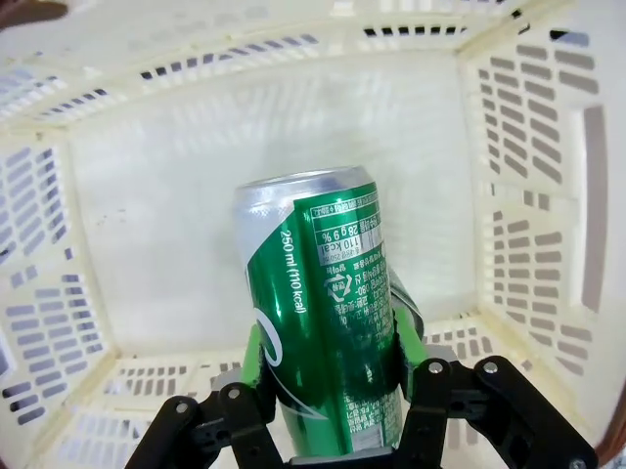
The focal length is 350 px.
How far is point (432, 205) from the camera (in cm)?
28.4
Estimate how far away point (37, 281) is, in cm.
21.8
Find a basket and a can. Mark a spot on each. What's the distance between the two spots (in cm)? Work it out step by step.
Basket: pixel (479, 107), depth ≈ 24.5 cm
Can: pixel (309, 234), depth ≈ 10.4 cm
Difference in the image plane ≈ 16.9 cm
Depth difference = 24.5 - 10.4 = 14.1 cm
Straight-line distance = √(difference in the image plane² + depth difference²) = √(16.9² + 14.1²) = 22.0 cm
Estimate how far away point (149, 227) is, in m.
0.285
